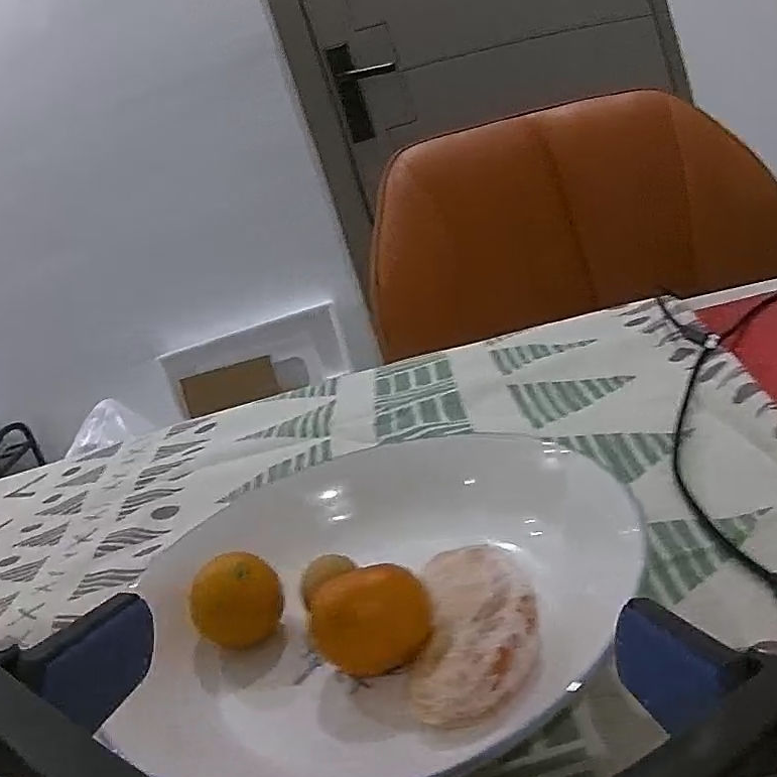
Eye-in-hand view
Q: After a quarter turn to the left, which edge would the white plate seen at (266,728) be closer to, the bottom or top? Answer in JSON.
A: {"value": "bottom"}
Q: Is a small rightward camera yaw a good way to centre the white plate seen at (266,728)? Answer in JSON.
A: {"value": "no"}
